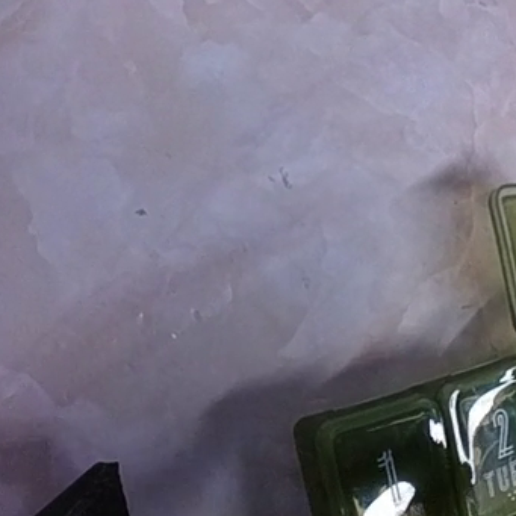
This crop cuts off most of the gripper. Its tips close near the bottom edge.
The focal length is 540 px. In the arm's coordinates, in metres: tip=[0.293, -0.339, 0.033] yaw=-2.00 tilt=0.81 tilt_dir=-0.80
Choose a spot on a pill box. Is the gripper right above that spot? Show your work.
Pill box: at (422, 469)
Going straight down, the gripper lands at: (328, 490)
Offset right in the image: about 0.021 m
Offset up in the image: about 0.003 m
Image right, in the arm's axes = (cos(yaw), sin(yaw)) = (cos(-2.00), sin(-2.00)) = (-0.416, -0.909)
Image up, in the arm's axes = (-sin(yaw), cos(yaw)) = (0.909, -0.416)
Move = offset right * image right + offset up * image up = 0.021 * (-0.416, -0.909) + 0.003 * (0.909, -0.416) = (-0.006, -0.020) m
New position = tip + move = (0.293, -0.339) + (-0.006, -0.020) = (0.287, -0.359) m
Length of the move = sqrt((-0.006)^2 + (-0.020)^2) = 0.021 m
Lined up (within 0.02 m)? 0.021 >= 0.02, so no
